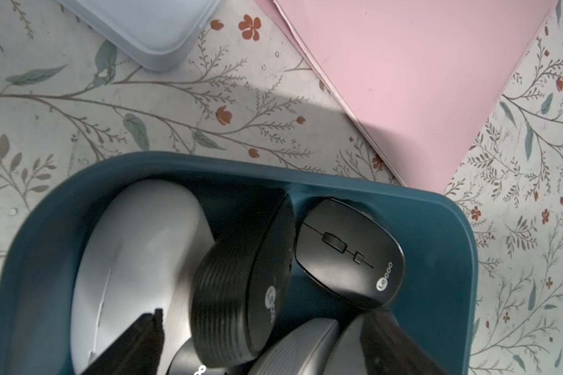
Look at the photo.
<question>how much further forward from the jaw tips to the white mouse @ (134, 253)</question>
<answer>roughly 2.5cm</answer>
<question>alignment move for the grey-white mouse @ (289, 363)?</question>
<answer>1.7cm to the right and 5.9cm down</answer>
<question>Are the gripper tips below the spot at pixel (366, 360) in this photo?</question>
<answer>no</answer>
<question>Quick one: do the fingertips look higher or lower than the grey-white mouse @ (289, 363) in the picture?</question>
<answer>higher</answer>
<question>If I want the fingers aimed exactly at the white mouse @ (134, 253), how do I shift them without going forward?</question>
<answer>5.5cm to the left and 1.0cm up</answer>
